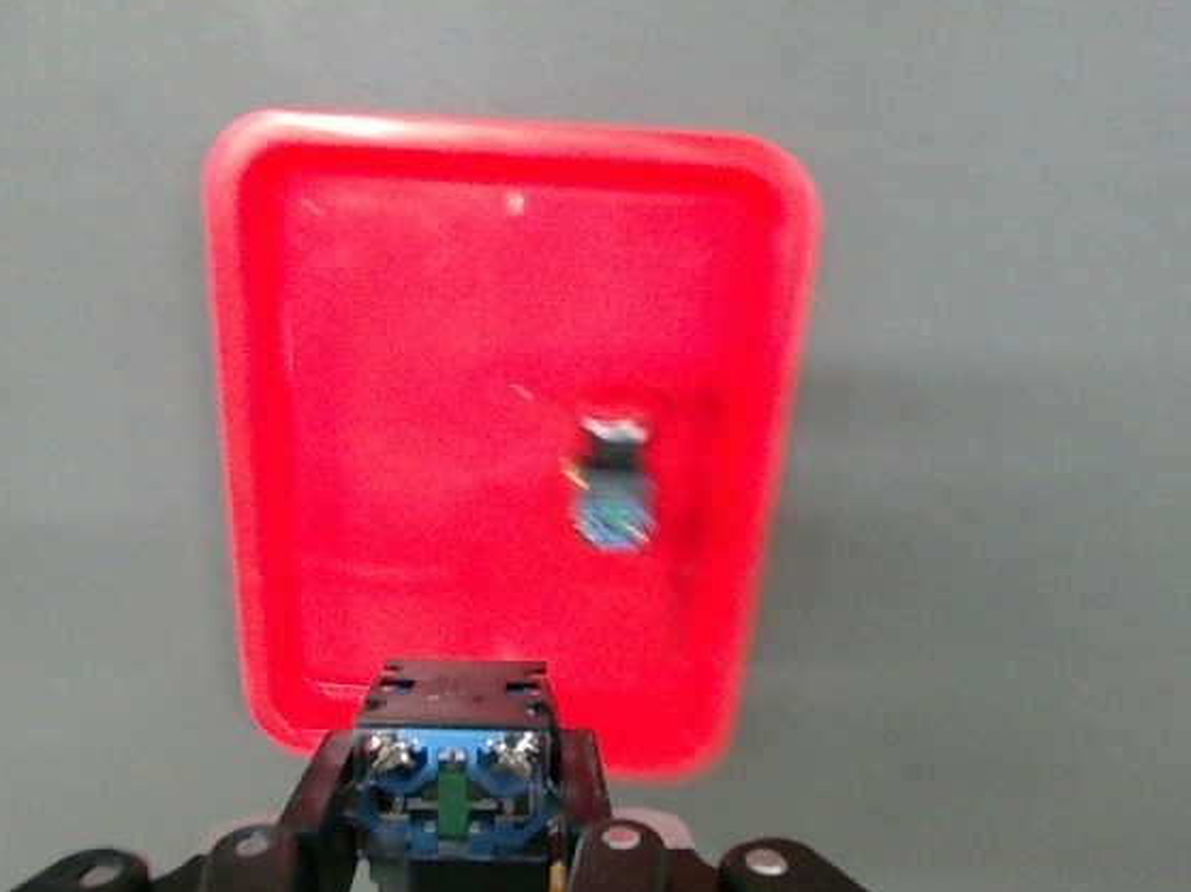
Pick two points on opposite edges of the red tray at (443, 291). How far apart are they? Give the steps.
Real size ≈ 27.3 cm
Opposite edges: (224, 428), (779, 460)
Apparent size = sqrt((779 - 224)^2 + (460 - 428)^2) = 556 px
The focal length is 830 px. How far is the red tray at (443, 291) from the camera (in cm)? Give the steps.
Distance = focal length * real size / apparent size = 830 * 27.3 / 556 = 40.8 cm
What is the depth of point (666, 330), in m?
0.40
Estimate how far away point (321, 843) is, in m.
0.13
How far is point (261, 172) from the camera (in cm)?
36.8
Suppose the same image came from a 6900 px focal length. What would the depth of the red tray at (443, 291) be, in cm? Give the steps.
Distance = focal length * real size / apparent size = 6900 * 27.3 / 556 = 338.8 cm
